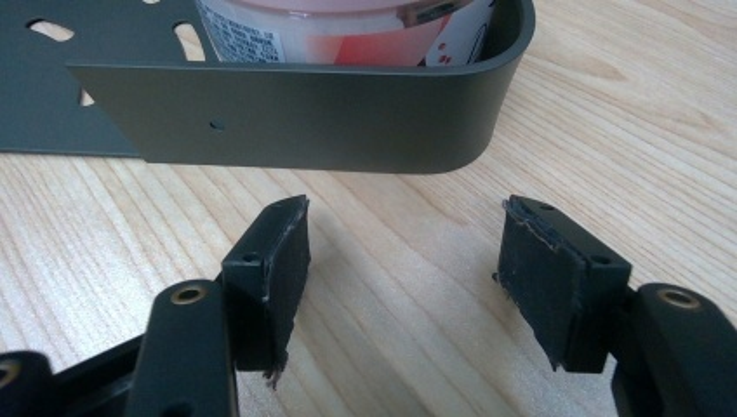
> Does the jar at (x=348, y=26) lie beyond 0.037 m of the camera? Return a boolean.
true
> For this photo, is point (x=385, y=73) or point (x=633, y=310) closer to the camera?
point (x=633, y=310)
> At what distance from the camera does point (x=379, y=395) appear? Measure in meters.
0.092 m
